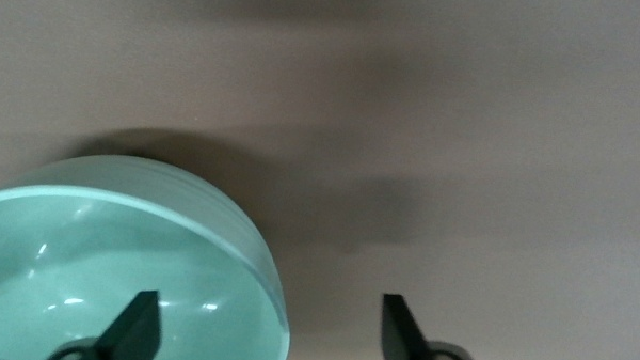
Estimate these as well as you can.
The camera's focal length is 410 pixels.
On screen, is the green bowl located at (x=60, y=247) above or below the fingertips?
above

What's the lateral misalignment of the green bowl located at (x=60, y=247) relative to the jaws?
4 inches to the left

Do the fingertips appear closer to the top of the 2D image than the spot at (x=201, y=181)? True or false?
false

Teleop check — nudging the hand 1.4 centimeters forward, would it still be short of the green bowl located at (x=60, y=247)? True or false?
true

